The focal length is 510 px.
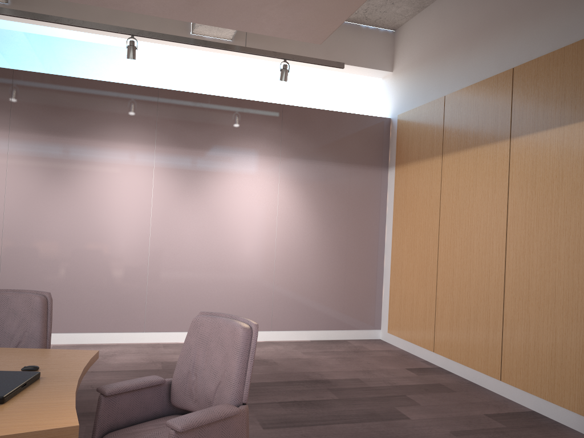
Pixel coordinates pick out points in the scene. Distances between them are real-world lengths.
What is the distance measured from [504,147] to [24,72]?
5140 mm

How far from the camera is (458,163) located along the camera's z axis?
544 cm

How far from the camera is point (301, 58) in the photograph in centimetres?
524

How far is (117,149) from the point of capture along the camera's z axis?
233 inches

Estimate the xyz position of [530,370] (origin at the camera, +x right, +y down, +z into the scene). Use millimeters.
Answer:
(2034, 1298, 4321)

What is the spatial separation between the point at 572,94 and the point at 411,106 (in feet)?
8.39

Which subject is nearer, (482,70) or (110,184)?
(482,70)

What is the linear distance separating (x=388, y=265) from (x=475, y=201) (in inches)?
77.1

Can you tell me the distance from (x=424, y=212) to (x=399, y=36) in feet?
8.40

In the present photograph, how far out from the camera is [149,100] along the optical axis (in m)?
6.02

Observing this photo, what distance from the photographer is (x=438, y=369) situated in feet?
17.9

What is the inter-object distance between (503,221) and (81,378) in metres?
3.91

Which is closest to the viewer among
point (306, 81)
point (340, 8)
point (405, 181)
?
point (340, 8)

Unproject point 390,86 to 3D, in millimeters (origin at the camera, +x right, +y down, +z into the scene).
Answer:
(1372, -1850, 7056)

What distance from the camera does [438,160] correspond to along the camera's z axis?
5.82 meters

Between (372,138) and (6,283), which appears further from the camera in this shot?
(372,138)

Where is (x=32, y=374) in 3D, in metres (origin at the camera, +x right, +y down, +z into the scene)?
(-1.04, 0.62, 2.03)

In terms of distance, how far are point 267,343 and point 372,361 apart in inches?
54.4

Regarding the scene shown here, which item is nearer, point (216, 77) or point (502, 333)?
point (502, 333)

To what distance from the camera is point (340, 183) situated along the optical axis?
22.1 ft

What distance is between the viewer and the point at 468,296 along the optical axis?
516 cm

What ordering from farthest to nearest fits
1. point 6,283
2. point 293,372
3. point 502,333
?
1. point 6,283
2. point 293,372
3. point 502,333

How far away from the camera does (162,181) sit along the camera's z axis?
606 cm
